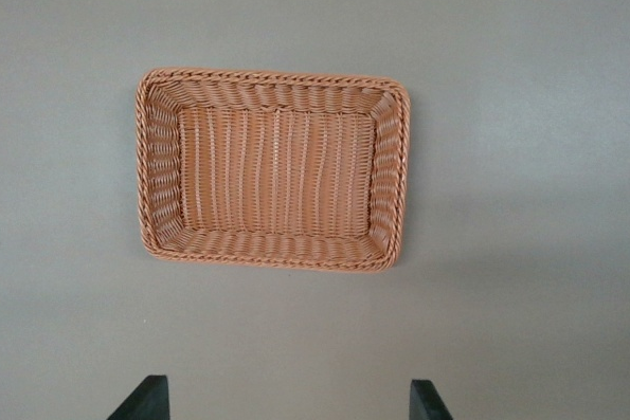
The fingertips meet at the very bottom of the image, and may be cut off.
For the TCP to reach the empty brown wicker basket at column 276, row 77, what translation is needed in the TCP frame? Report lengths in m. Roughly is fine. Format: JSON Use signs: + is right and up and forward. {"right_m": -0.04, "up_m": 0.24, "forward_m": 0.38}
